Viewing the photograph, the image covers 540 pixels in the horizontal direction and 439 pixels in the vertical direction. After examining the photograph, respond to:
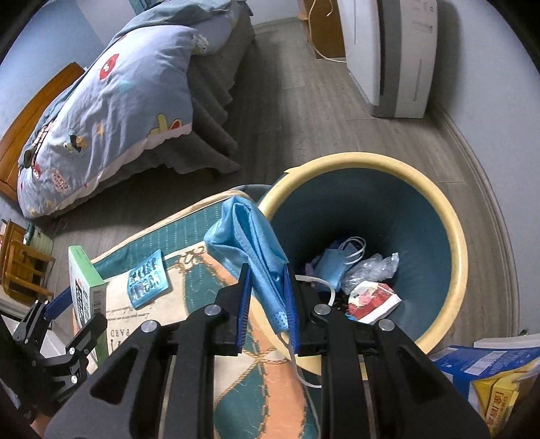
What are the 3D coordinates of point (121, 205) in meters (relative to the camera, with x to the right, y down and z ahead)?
(-0.661, -0.071, 0.770)

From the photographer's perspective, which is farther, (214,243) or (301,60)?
(301,60)

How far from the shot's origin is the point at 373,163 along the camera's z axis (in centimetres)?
23.2

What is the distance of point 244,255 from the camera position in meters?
0.115

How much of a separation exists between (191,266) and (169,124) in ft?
0.847

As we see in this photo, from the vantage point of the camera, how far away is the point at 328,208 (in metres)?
0.307

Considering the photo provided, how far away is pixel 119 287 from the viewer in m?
0.295

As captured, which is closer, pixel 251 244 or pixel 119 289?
pixel 251 244

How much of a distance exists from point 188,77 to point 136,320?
54.4cm

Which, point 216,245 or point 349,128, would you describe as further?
point 349,128

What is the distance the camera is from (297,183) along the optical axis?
0.817 ft

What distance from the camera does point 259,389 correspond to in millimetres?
176

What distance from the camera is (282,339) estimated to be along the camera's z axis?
173 mm

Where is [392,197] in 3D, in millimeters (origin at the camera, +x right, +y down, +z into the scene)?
(176, -34, 253)

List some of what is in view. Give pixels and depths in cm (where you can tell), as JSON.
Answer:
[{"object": "patterned rug", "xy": [209, 297]}, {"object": "red-and-white wrapper", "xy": [370, 301], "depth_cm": 31.2}, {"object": "blue blister pack", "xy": [147, 278], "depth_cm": 27.3}, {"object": "yellow-rimmed teal trash bin", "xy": [452, 216]}, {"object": "blue face mask", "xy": [249, 236], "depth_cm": 11.4}]

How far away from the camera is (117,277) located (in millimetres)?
305

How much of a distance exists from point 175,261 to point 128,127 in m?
0.302

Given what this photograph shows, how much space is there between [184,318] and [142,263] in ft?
0.416
